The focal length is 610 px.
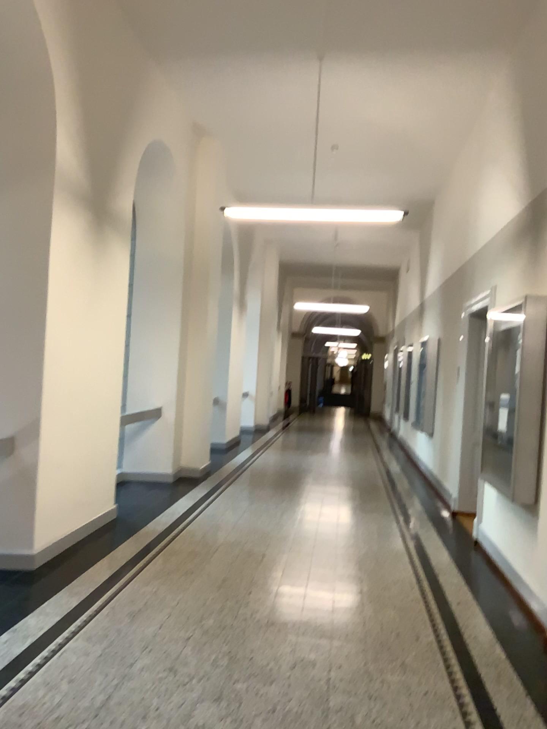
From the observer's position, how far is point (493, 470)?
487 centimetres

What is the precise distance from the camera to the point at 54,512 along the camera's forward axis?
15.4 ft

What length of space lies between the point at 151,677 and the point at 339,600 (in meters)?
1.52

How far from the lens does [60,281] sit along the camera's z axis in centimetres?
459

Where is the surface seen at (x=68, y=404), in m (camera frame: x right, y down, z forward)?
(-1.64, 0.33, 4.83)

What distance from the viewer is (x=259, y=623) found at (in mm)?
3666

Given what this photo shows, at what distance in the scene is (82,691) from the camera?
282 centimetres

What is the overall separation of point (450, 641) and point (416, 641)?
209 mm

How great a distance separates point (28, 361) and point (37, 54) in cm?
216

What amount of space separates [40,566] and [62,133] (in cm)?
320

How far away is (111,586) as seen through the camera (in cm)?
409

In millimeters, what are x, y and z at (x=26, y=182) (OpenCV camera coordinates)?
(-1791, -1296, 4379)

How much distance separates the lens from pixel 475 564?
491 centimetres

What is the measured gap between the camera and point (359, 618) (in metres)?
3.84

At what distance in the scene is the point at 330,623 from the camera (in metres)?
3.73

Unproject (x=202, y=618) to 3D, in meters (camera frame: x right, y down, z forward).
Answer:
(-0.44, 1.55, 3.70)
